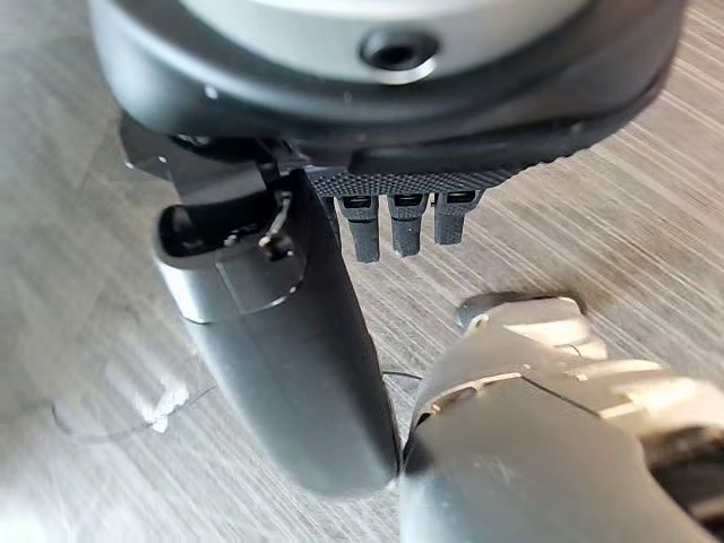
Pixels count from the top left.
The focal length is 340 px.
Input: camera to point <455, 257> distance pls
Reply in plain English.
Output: 59.5 cm, roughly.
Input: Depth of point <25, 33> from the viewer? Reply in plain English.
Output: Estimated at 96.1 cm.
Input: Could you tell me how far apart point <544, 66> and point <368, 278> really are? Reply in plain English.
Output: Just about 59.7 cm.
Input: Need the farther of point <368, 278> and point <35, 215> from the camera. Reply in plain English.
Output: My answer is point <35, 215>.
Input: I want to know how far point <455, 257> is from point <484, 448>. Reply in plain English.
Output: I'd say 51.1 cm.
